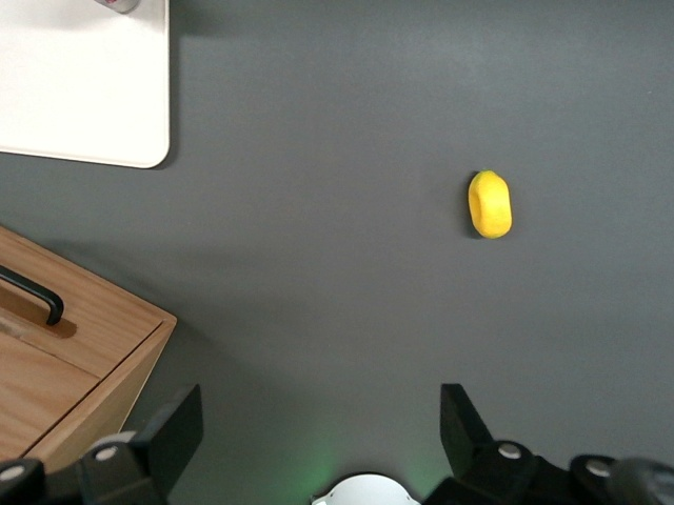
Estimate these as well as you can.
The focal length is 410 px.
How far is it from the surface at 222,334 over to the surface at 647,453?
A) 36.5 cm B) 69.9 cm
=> B
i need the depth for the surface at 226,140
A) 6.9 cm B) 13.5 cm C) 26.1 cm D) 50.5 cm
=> D
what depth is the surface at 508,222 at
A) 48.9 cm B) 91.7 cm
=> A
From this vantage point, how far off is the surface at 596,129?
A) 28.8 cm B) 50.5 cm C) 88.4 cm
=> B
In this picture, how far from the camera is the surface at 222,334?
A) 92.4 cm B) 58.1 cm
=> B
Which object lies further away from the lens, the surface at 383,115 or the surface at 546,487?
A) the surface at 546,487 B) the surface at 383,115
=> B
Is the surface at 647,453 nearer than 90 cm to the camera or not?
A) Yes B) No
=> A
